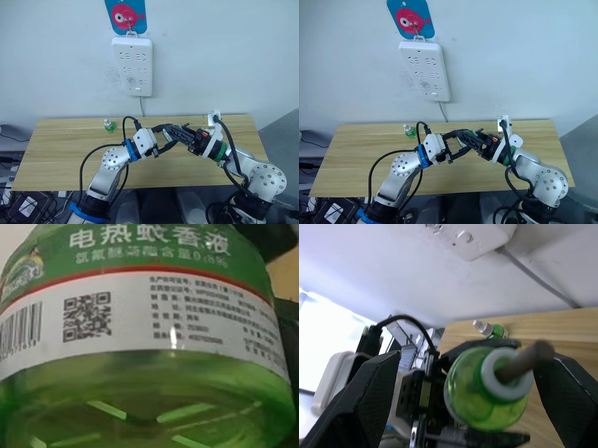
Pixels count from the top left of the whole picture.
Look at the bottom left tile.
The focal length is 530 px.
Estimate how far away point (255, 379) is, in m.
0.063
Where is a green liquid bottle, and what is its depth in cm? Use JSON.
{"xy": [138, 315], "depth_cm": 6.1}
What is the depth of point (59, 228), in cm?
7.3
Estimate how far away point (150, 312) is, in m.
0.061
